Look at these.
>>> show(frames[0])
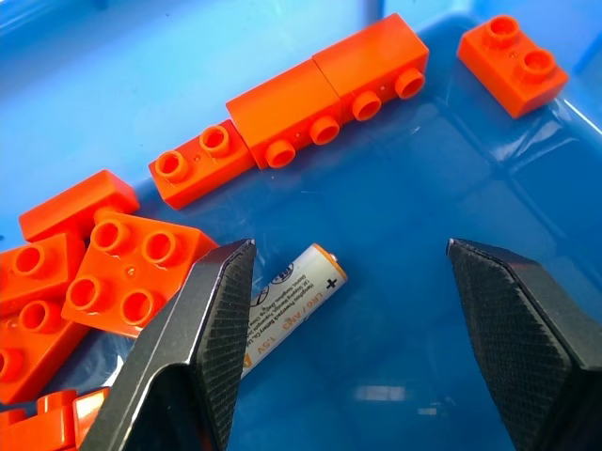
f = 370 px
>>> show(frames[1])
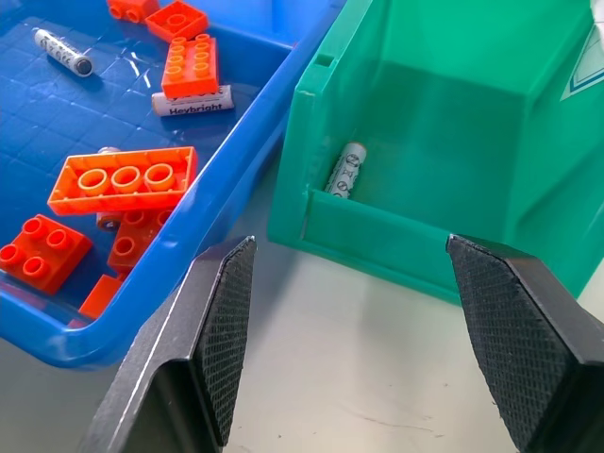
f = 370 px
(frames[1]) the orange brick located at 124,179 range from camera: 17.8 cm.
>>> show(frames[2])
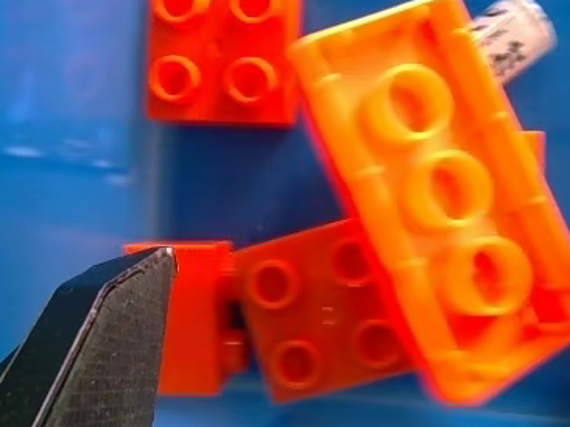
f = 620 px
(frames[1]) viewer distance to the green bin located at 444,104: 25.2 cm.
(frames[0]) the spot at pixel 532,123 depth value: 11.5 cm.
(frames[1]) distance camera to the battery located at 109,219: 18.8 cm.
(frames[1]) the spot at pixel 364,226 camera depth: 17.1 cm.
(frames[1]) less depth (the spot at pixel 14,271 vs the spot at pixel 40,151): The spot at pixel 14,271.
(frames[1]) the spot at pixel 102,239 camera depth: 19.2 cm.
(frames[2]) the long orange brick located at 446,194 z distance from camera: 10.6 cm.
